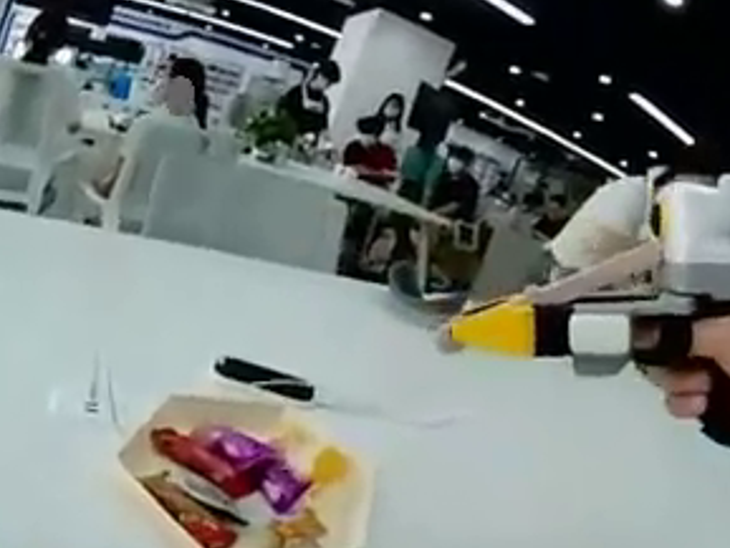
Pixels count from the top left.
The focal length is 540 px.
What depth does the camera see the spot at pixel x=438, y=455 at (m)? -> 0.57
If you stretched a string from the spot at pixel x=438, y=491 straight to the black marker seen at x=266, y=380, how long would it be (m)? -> 0.22
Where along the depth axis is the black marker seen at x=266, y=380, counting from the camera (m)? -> 0.59
